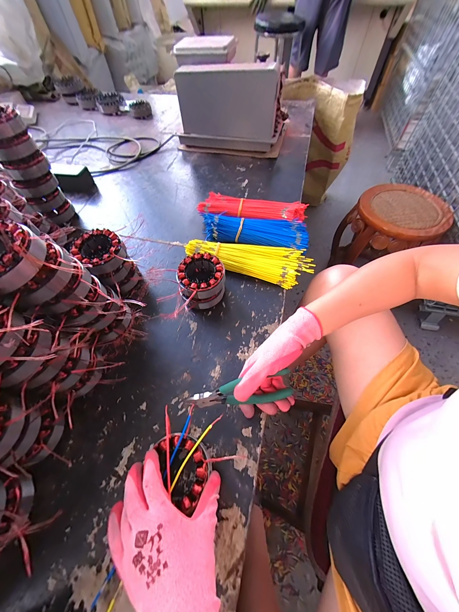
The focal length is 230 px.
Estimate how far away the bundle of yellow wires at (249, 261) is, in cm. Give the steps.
Edge pixels: (191, 240), (299, 275)
Actual size ≈ 24.9 cm
Size in pixels = sqrt((299 - 191)^2 + (275 - 240)^2) = 114 px
Distance from the camera = focal length * actual size / size in pixels = 230 * 24.9 / 114 = 50.2 cm
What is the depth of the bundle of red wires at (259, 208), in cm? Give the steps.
Edge pixels: (198, 203), (305, 215)
Actual size ≈ 27.3 cm
Size in pixels = sqrt((305 - 198)^2 + (215 - 203)^2) = 108 px
Distance from the camera = focal length * actual size / size in pixels = 230 * 27.3 / 108 = 58.1 cm
